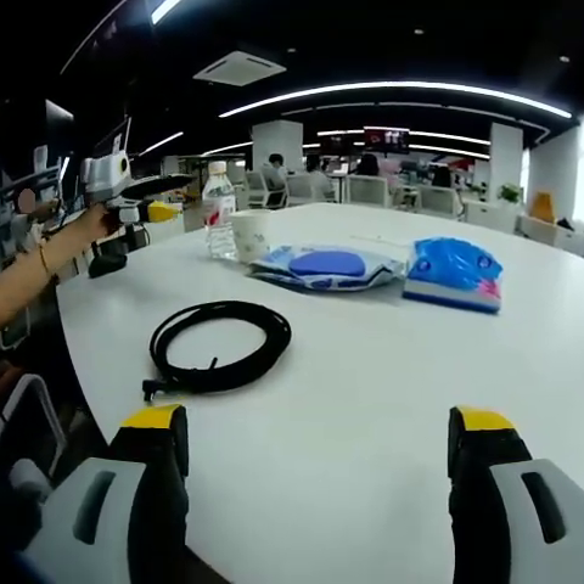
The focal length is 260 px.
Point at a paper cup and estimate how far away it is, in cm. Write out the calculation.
Position in the image: (250, 224)
Edges: (234, 236), (267, 236)
Span in the image = 267 − 234 = 33 px
Actual span ≈ 5.4 cm
Distance = focal length × actual span ÷ span in the image = 260 × 5.4 ÷ 33 = 42.5 cm
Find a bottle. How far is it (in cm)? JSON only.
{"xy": [218, 191], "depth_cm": 41.1}
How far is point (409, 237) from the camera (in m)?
0.602
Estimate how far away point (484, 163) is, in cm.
407.4
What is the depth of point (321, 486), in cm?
11.4
